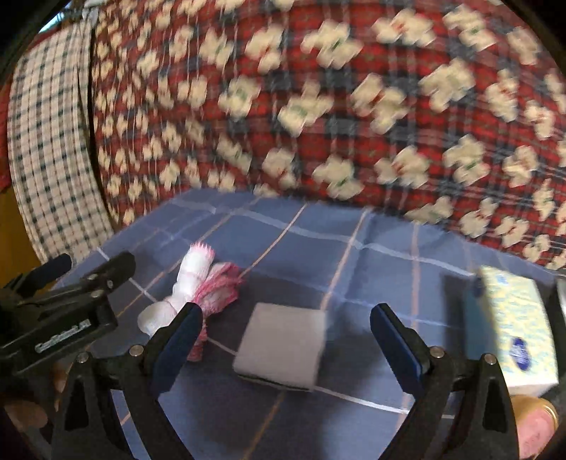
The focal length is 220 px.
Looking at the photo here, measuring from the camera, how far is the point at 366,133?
0.249 m

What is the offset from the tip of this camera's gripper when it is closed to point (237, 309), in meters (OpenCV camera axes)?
(-0.044, 0.023, 0.059)

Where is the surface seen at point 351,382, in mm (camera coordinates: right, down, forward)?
(47, 99, 128)

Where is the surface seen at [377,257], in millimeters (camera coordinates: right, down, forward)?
(110, 16, 243)

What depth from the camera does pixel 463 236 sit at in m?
0.276

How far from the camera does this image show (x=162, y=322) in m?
0.126

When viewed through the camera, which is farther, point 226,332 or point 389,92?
point 389,92

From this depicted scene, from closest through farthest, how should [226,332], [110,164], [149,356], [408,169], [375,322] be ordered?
[149,356] → [375,322] → [226,332] → [408,169] → [110,164]

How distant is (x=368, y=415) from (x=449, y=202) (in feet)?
0.985

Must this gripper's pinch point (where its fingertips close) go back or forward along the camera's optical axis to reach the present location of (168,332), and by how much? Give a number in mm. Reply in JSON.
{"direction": "back", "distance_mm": 52}

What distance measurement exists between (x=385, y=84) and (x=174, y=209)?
1.307 ft

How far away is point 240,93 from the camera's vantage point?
0.900 ft

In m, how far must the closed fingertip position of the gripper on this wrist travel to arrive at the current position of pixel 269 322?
0.026

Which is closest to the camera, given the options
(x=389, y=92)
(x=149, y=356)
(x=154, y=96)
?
(x=149, y=356)

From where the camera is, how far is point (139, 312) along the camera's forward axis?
17.9cm

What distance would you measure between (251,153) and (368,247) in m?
0.242

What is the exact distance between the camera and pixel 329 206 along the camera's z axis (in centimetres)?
34.2

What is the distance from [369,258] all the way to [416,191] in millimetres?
134

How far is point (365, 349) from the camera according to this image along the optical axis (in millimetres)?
150

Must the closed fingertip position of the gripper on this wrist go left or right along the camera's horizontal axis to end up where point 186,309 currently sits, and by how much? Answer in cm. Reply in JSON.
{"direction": "left", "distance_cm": 5.0}

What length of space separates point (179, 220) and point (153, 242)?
6.6cm

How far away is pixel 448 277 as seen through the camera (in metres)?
0.206

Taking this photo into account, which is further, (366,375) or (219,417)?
(366,375)

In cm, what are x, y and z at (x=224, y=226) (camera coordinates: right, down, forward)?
(-8.8, -2.5, 30.7)

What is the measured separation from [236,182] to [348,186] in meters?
0.224

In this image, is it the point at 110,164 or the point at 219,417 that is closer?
the point at 219,417

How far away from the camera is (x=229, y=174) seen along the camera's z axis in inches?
16.29
